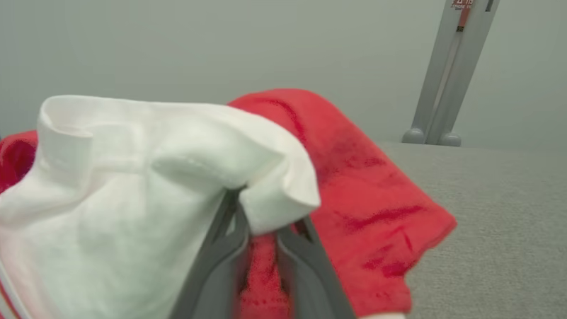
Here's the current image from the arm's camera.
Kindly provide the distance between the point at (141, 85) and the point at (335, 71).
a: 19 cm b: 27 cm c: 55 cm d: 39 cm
d
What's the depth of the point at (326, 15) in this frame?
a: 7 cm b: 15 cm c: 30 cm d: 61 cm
d
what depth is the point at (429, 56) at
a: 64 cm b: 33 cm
a
